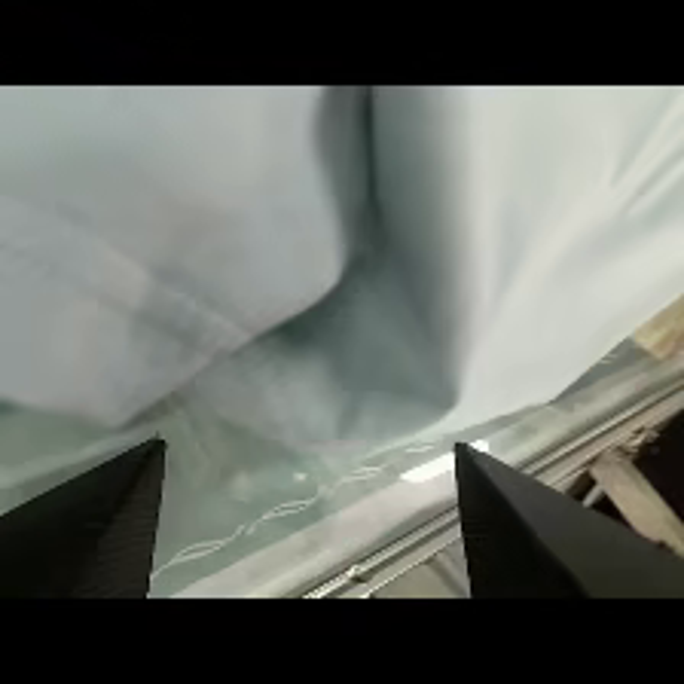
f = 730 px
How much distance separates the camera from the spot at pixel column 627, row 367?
It's about 17.1 inches away.
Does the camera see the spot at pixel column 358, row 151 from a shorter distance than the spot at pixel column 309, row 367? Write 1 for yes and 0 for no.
1
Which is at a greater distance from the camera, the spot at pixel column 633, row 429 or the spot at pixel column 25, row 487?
The spot at pixel column 633, row 429 is the more distant one.
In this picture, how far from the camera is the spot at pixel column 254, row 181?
5.9 inches or so.
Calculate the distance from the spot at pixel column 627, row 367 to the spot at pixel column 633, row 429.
About 3.2 inches, straight-line.
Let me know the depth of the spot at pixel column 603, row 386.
Roughly 16.8 inches from the viewpoint.
